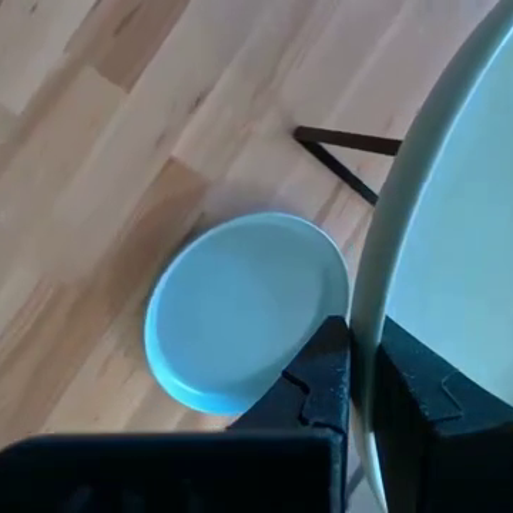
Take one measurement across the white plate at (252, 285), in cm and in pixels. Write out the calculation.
Physical size ≈ 18.4 cm
Edges: (160, 383), (318, 230)
Size in the image = sqrt((318 - 160)^2 + (383 - 230)^2) = 220 px
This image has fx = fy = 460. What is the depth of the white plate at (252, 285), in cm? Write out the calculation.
Distance from the camera = focal length * physical size / size in the image = 460 * 18.4 / 220 = 38.5 cm
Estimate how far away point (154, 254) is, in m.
0.351
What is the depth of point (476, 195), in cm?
12.8
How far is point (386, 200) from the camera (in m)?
0.090
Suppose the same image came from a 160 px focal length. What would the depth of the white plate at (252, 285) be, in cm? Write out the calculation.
Distance from the camera = focal length * physical size / size in the image = 160 * 18.4 / 220 = 13.4 cm
